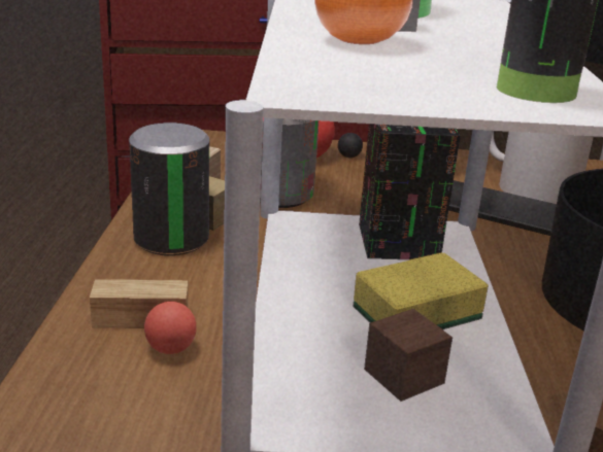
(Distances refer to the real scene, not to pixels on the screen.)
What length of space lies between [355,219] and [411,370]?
289 mm

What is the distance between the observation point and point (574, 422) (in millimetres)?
469

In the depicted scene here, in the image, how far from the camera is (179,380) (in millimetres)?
562

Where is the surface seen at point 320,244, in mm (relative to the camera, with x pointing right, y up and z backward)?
(18, -18, -753)

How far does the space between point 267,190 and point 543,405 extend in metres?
0.35

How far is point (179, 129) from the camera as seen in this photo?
0.72 m

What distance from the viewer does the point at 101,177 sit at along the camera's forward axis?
2417 mm

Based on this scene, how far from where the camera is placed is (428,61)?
495mm

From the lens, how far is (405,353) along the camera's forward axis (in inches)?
20.90

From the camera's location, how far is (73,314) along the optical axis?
62.9cm

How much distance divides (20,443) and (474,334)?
1.163 ft

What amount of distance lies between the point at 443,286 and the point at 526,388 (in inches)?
4.01

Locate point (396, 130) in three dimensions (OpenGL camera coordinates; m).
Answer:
(0.084, 0.085, -0.683)

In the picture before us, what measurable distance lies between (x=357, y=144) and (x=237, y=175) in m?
0.57

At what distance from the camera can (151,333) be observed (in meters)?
0.57

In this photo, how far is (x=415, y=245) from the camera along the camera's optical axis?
0.73 metres

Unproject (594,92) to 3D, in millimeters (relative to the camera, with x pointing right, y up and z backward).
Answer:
(169, 77, -449)
